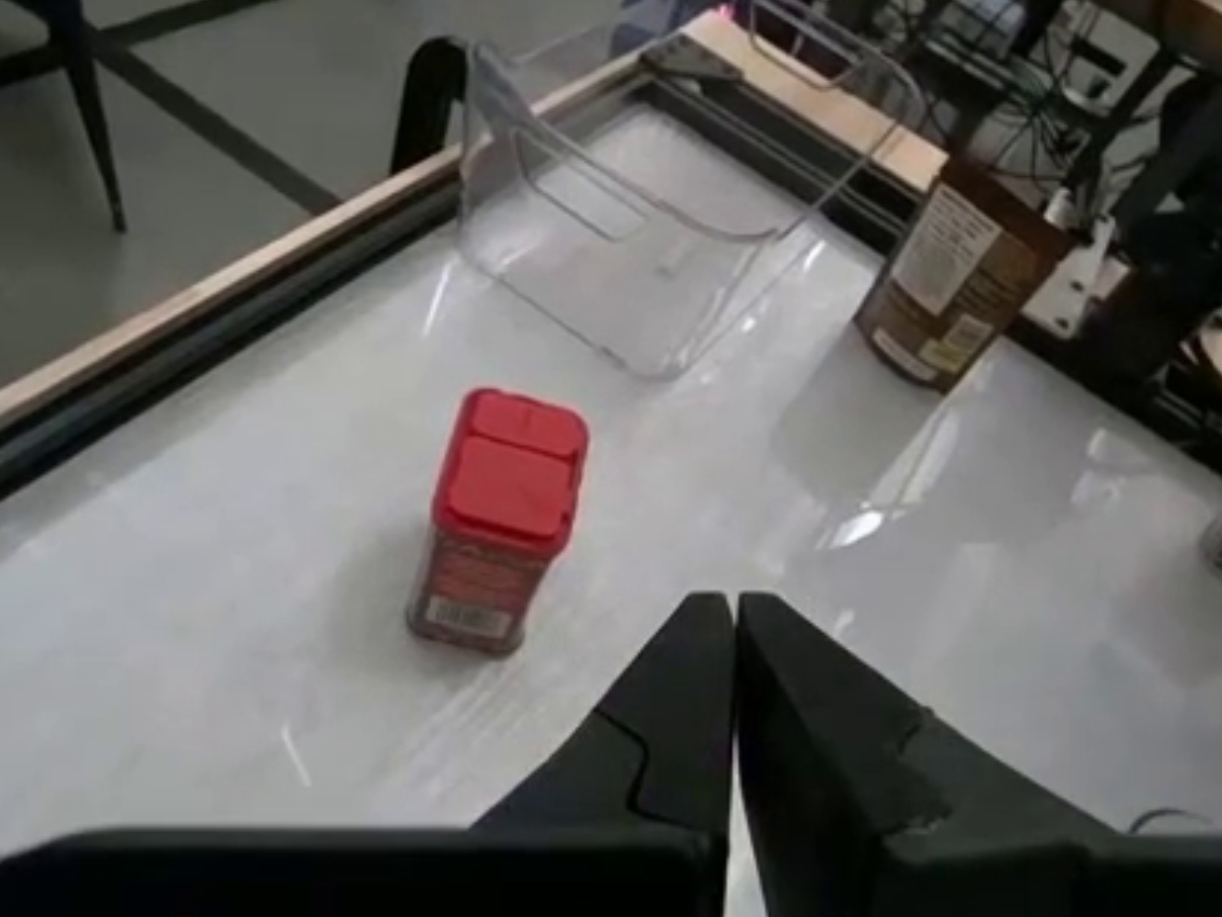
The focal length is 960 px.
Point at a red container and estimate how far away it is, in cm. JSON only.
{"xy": [520, 437], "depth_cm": 34.3}
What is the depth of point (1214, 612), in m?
0.524
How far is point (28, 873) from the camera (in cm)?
3.3
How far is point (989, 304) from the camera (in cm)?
51.0
